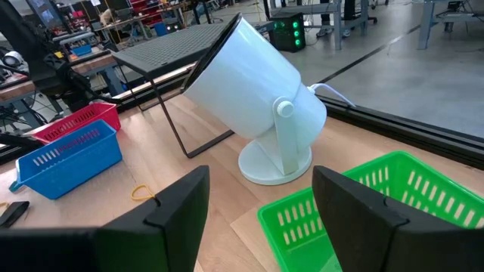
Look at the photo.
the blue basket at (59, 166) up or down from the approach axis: down
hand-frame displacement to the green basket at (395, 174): right by 5.4 inches; down by 2.4 inches; forward by 4.4 inches
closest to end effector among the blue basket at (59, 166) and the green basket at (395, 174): the green basket
